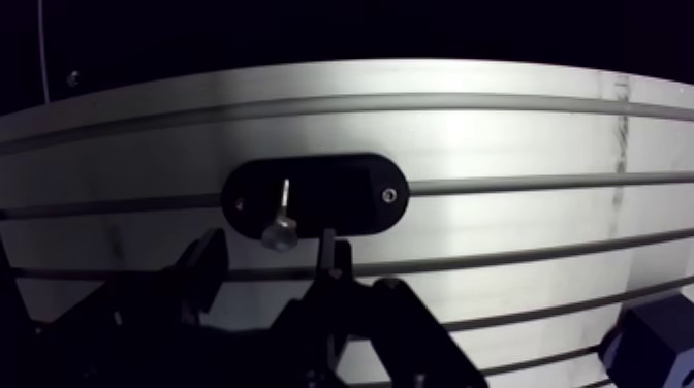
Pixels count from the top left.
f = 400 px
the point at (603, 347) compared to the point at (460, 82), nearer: The point at (460, 82).
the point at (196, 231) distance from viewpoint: 23.0 cm.
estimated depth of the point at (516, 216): 23.2 cm.
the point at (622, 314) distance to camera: 26.3 cm.
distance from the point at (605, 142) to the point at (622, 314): 15.3 cm.
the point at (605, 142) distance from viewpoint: 21.8 cm.
